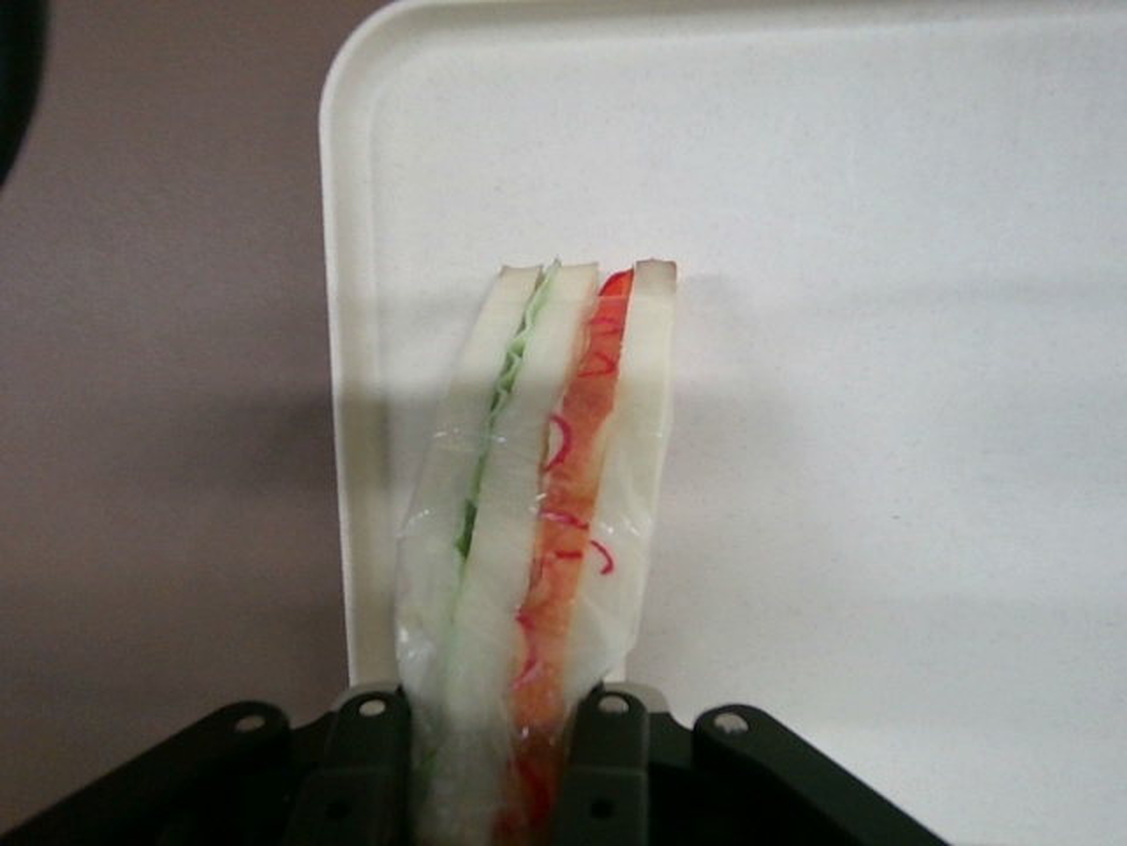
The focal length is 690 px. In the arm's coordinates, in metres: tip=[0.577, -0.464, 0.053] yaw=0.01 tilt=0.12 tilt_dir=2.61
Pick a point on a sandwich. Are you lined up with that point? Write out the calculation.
Sandwich: at (539, 529)
Spot straight below the gripper: (517, 650)
Gap right in the image ≈ 0.010 m
Gap up in the image ≈ 0.037 m
Image right, in the arm's axes = (cos(yaw), sin(yaw)) = (cos(0.01), sin(0.01)) = (1.000, 0.010)
Image up, in the arm's axes = (-sin(yaw), cos(yaw)) = (-0.010, 1.000)
Move = gap right × image right + gap up × image up = 0.010 × (1.000, 0.010) + 0.037 × (-0.010, 1.000) = (0.010, 0.037) m
Goal = tip + move = (0.577, -0.464) + (0.010, 0.037) = (0.587, -0.427) m
Length of the move = √(0.010² + 0.037²) = 0.038 m
Lined up (within 0.02 m)? 0.038 ≥ 0.02, so no
